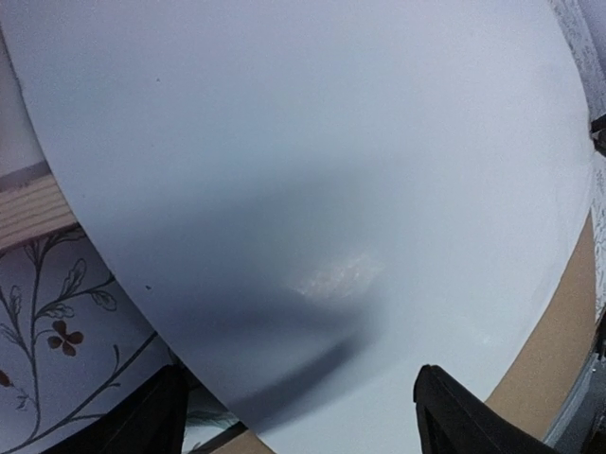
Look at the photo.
How far away from the viewer does the spot at pixel (295, 50) sit? I need it in inches. about 3.9 inches
Measure how far the spot at pixel (424, 333) and the spot at pixel (295, 50) are from each other. I need it in inches. about 4.9 inches
Which sits closer to the camera, the spot at pixel (424, 333) or the spot at pixel (330, 218), in this frame? the spot at pixel (330, 218)
Can you tell if the spot at pixel (40, 278) is closer to the camera than the spot at pixel (384, 352)? Return a boolean. true
Can you tell how far the spot at pixel (381, 149) is from the camera? I need it in inches. about 4.5 inches
I'd like the distance from the camera to the spot at pixel (275, 411). I need it in inches. about 4.0 inches
